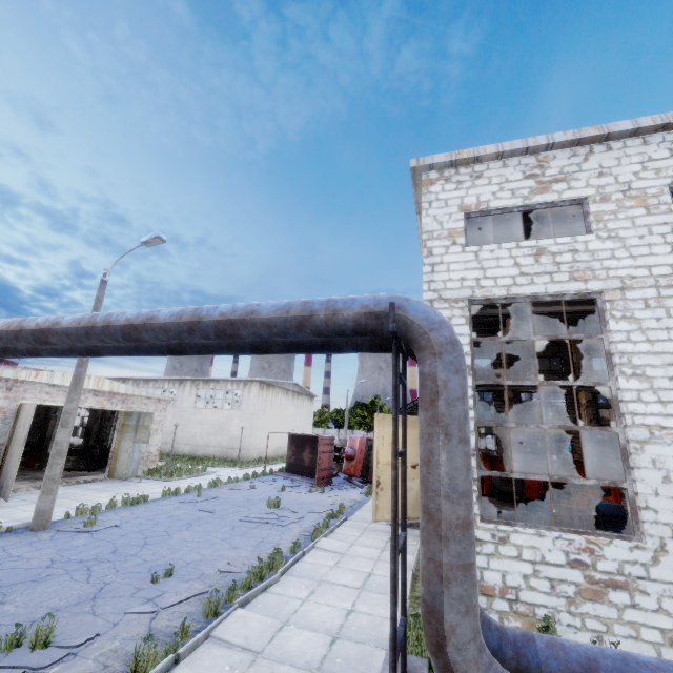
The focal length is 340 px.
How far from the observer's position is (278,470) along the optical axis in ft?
87.4

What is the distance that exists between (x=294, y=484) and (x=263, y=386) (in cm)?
1469

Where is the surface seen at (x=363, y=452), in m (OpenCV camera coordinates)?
(1.89, 8.20, 23.75)

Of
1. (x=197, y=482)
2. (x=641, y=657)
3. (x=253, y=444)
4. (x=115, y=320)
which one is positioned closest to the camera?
(x=641, y=657)

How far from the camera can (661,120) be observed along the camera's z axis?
26.5ft

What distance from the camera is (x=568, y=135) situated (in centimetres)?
868

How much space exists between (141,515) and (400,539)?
12.5 metres

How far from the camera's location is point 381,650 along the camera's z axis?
5.69 meters

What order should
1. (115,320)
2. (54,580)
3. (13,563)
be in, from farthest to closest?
(13,563) > (54,580) > (115,320)

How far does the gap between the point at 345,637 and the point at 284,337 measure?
5520mm

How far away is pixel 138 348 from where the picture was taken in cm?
688

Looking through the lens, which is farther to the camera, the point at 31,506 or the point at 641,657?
the point at 31,506

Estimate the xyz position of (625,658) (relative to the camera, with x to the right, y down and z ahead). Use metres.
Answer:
(3.20, 3.57, 3.72)

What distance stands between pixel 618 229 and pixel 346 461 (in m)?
21.0

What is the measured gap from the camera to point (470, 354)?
8156mm

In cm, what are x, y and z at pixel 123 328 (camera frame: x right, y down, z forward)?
(-359, -13, 567)

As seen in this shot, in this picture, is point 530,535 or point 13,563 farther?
point 13,563

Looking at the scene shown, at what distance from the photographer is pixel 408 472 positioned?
1313cm

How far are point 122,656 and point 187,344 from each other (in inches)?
196

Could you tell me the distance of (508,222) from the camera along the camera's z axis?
1188cm

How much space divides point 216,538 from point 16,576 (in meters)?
4.74

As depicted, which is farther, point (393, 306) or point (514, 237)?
point (514, 237)

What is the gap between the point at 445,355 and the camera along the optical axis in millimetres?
3982
